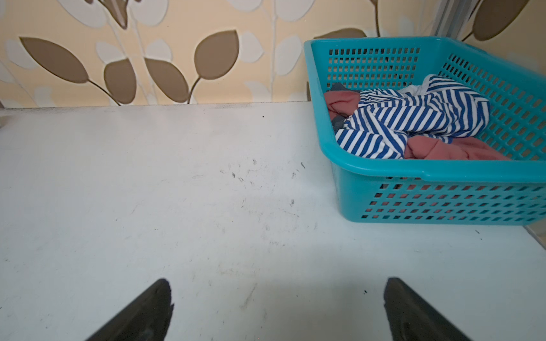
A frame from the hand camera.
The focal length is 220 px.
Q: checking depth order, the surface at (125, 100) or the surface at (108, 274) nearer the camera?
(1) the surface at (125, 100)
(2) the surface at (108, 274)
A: (2)
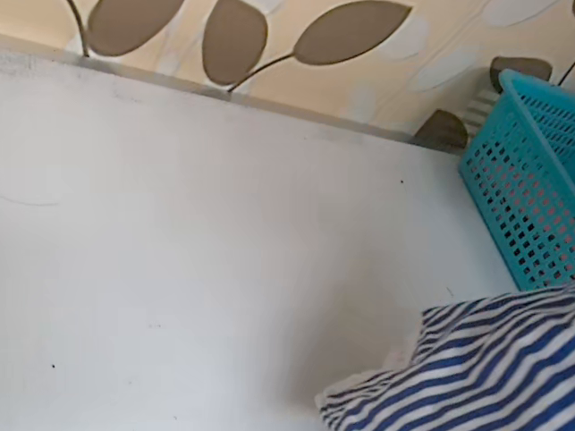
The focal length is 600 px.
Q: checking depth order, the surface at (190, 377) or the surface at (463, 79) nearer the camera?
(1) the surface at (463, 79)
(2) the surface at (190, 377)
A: (2)
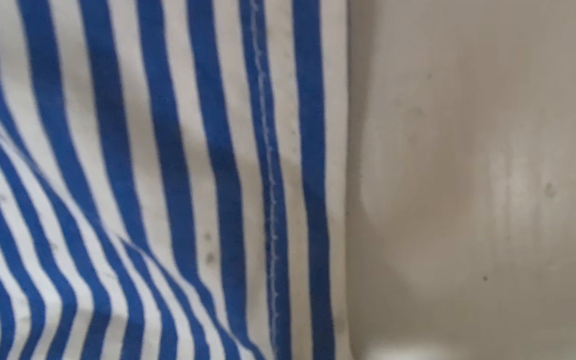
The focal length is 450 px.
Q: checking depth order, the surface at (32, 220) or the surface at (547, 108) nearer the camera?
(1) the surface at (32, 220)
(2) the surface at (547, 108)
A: (2)
